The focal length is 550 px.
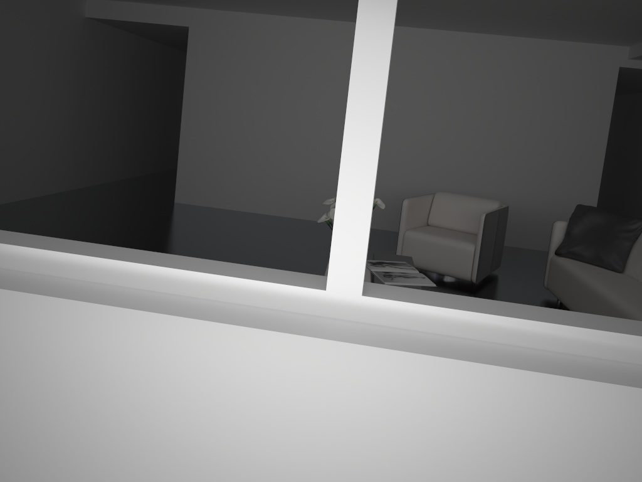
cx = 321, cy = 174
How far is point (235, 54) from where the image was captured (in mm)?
6955

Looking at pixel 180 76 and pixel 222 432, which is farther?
pixel 180 76

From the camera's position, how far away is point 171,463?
5.44 feet

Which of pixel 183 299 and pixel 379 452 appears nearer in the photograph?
pixel 183 299

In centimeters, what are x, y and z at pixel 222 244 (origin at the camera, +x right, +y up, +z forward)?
(-95, -67, 530)

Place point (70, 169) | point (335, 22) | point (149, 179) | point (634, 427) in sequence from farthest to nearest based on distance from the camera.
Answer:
point (149, 179) → point (70, 169) → point (335, 22) → point (634, 427)

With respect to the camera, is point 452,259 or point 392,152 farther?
point 392,152

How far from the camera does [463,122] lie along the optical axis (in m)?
6.68

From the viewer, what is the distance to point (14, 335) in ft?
5.53

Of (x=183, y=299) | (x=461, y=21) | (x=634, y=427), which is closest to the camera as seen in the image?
(x=183, y=299)

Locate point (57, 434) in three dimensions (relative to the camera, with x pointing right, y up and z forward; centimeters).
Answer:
(-81, -80, 170)

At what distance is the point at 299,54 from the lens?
22.5ft

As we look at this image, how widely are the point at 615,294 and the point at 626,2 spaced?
7.94ft

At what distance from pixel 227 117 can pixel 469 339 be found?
6139mm

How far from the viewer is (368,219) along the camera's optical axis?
3.94 ft

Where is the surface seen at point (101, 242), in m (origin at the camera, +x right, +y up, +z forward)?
(-1.95, -0.60, 4.90)

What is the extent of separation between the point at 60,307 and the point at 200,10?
5894 millimetres

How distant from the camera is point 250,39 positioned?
6.91 metres

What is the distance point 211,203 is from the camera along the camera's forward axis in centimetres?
717

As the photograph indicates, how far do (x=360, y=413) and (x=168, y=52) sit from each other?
925cm

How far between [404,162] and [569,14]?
2506mm

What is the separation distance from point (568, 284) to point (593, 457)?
2954 mm

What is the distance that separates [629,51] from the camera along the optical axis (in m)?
6.38
